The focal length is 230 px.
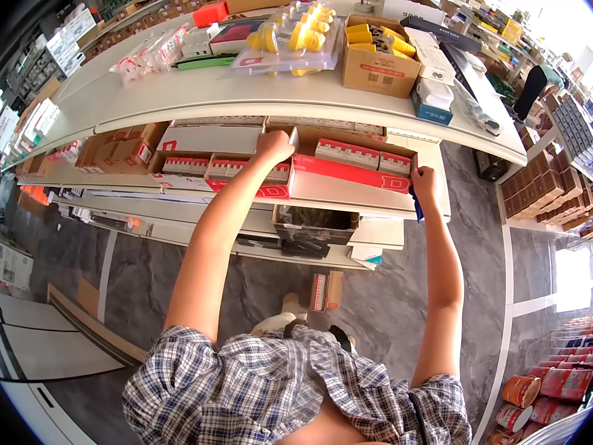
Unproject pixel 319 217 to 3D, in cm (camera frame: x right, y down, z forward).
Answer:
(8.5, -2.0, 84.3)

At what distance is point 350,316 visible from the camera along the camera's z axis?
54.55 inches

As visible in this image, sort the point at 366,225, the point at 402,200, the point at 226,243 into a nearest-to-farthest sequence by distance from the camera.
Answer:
the point at 226,243 → the point at 402,200 → the point at 366,225

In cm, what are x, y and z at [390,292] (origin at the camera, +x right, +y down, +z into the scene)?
(64.9, 49.1, 143.8)

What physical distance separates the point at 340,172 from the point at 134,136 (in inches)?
27.45

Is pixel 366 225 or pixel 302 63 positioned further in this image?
pixel 366 225

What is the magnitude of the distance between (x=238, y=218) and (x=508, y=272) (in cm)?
234.9

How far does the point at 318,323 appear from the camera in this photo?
1.292 meters

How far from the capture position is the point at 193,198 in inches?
41.08

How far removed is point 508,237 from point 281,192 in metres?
2.293

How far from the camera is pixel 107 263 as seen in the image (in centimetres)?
152.8

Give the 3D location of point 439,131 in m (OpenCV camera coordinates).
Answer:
(0.213, -0.134, 0.270)

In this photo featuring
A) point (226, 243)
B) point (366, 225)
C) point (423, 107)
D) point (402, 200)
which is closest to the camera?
point (423, 107)

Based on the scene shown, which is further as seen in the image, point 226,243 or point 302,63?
point 226,243

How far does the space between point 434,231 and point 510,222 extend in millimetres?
2196

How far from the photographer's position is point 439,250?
0.377m

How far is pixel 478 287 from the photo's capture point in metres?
1.352

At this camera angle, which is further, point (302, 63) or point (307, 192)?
point (307, 192)

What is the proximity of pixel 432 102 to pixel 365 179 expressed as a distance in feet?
1.048

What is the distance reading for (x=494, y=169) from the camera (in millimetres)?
1537

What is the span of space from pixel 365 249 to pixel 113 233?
2.154 meters

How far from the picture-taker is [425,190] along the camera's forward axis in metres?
0.443

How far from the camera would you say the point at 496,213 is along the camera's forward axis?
1583 mm
